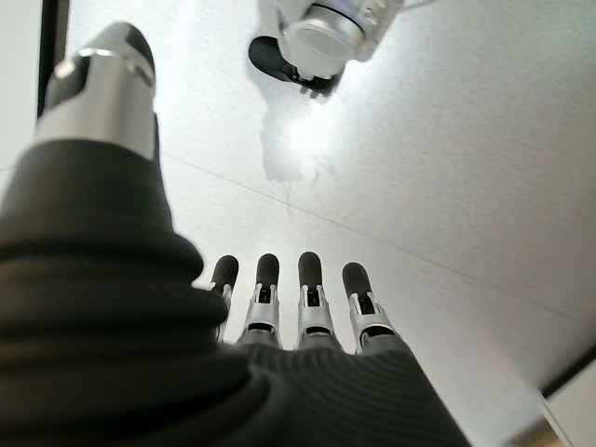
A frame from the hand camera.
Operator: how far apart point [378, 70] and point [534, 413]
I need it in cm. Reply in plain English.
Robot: The straight-line distance between point [378, 70] and point [534, 413] is 89 cm.
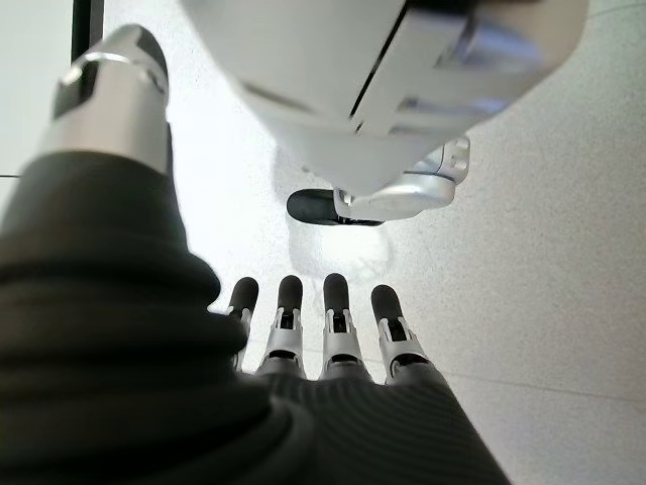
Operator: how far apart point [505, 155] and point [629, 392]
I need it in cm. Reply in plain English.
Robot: The straight-line distance between point [505, 155] and point [629, 392] is 36 cm.
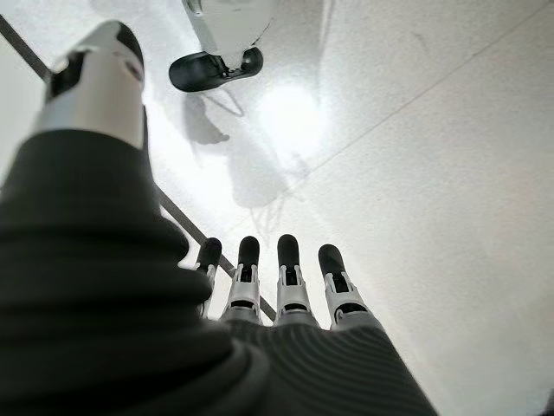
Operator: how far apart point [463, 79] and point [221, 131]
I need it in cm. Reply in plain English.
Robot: The straight-line distance between point [463, 79] and point [221, 131] is 44 cm.
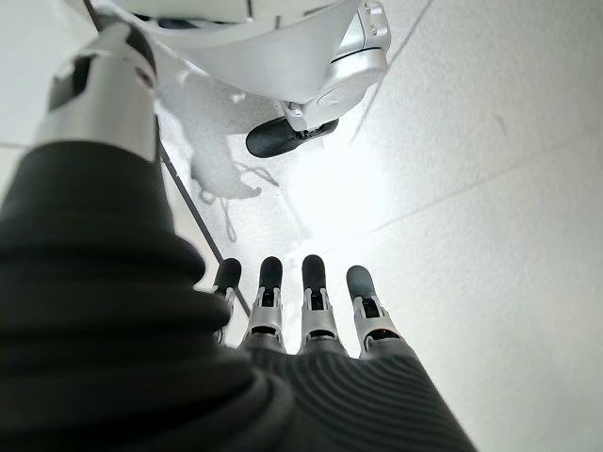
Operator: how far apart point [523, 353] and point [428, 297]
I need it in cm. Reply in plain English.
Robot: The straight-line distance between point [523, 353] and point [428, 297] is 21 cm.
